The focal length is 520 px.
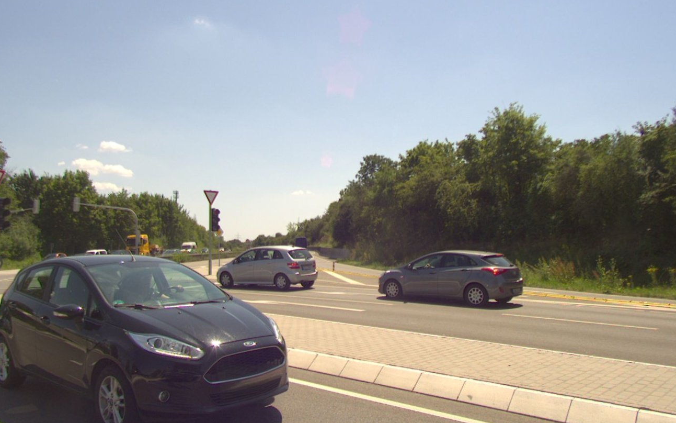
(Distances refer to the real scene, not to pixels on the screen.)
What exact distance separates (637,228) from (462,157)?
13764mm

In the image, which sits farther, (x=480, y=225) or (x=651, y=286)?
(x=480, y=225)

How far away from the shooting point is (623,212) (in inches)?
1077

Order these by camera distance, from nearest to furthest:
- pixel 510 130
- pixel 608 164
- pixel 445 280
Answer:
1. pixel 445 280
2. pixel 608 164
3. pixel 510 130

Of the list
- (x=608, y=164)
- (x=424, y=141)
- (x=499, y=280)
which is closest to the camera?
(x=499, y=280)

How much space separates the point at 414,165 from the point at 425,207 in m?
3.61

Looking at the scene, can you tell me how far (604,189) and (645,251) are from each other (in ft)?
11.4

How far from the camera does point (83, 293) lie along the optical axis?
20.4ft

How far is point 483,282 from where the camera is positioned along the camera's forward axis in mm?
13737

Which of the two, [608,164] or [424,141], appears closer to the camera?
[608,164]

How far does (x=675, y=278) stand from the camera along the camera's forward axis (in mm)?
23503

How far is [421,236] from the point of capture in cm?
4391

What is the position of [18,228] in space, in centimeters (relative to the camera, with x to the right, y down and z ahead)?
(-4004, 205, 6282)

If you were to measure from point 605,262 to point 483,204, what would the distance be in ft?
33.4

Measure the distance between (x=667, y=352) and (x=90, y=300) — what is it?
311 inches

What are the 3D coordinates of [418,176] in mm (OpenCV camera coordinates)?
(5956, -2451, 39547)

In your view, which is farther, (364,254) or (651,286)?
(364,254)

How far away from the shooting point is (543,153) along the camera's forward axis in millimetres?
32803

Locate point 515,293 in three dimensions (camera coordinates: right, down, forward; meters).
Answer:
(4.66, 2.12, 13.95)

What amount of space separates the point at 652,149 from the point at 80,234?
6502 centimetres

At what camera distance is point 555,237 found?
31.0m

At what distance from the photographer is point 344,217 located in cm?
5762

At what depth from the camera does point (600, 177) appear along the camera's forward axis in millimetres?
27090
